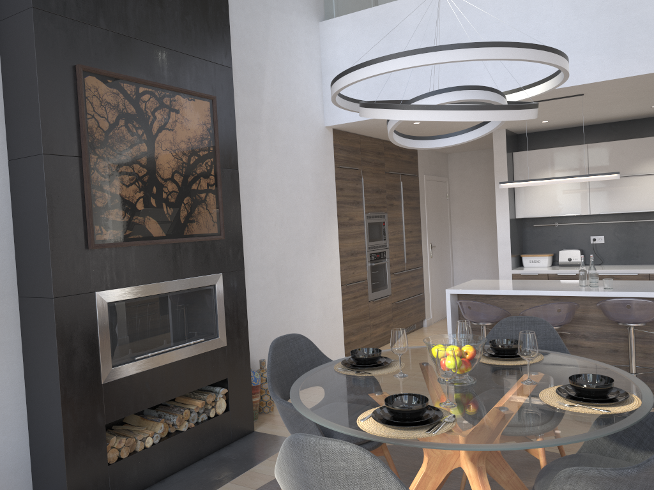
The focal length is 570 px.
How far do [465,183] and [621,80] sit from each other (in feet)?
14.0

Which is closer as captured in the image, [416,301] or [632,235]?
[632,235]

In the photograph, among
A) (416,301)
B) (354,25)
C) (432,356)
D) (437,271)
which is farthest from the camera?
(437,271)

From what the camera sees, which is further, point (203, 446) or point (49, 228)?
point (203, 446)

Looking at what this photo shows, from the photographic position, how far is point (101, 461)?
3100 millimetres

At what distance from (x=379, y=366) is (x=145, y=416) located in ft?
5.68

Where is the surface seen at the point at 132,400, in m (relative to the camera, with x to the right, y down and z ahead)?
(-1.13, 0.91, 3.28)

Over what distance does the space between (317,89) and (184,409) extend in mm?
3408

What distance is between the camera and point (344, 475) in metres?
1.59

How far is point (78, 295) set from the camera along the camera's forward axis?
301 centimetres

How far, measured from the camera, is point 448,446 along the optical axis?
181 centimetres

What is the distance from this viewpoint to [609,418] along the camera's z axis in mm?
1970

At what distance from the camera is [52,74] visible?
2.92 meters

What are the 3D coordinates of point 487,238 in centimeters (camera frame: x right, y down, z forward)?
(243, -10, 856)

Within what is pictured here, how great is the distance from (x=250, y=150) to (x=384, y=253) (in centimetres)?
263

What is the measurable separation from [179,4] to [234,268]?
1801 mm

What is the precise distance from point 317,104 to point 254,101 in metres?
1.01

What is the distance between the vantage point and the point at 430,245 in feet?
26.6

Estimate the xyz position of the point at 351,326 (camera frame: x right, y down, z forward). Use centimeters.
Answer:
(27, 89, 611)

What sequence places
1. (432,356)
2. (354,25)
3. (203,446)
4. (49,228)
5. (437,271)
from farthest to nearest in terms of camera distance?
(437,271) → (354,25) → (203,446) → (49,228) → (432,356)

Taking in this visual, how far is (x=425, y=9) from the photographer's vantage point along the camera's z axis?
5.13m

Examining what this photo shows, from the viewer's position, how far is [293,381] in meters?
3.10
